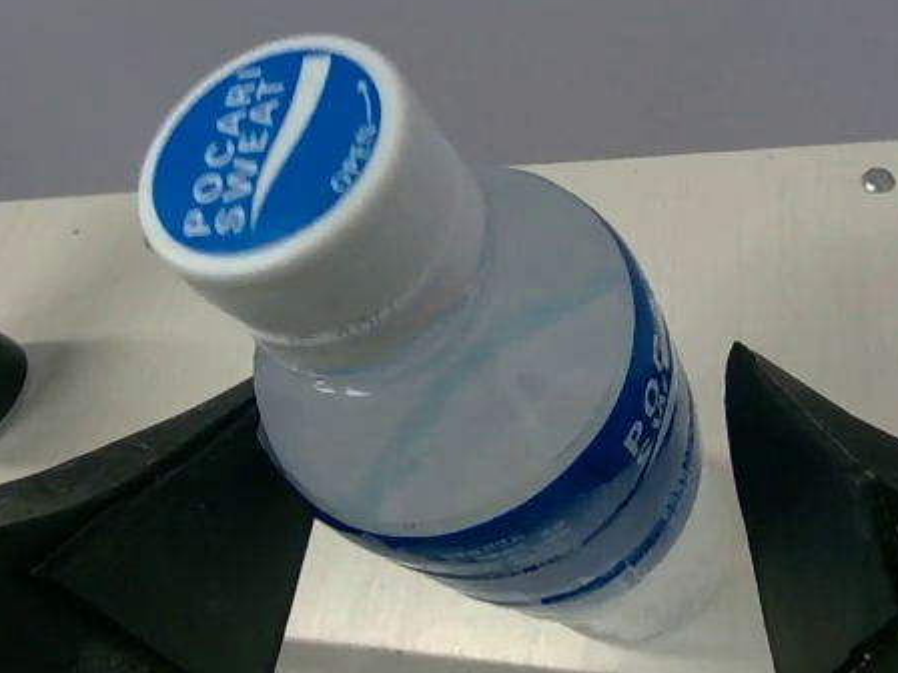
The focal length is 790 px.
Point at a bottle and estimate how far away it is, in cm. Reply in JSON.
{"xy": [476, 397], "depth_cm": 9.2}
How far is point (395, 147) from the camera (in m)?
0.069
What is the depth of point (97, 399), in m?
0.335
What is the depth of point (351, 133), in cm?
7.0
